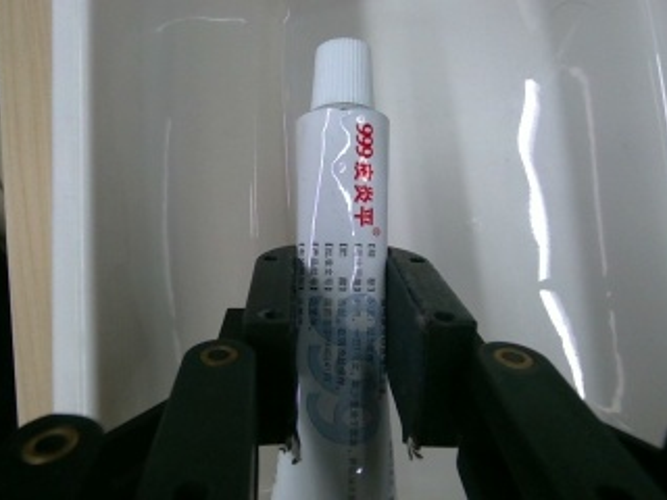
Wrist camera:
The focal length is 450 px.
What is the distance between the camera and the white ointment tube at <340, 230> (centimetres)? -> It's 8.1 cm away.
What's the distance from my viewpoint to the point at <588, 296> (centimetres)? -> About 18.4 cm from the camera.
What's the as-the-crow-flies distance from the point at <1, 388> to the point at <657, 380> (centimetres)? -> 33.7 cm
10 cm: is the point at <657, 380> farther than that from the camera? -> Yes.
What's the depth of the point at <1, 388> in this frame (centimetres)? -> The camera is 26.1 cm from the point at <1, 388>.
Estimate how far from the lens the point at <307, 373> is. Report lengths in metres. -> About 0.081 m from the camera.
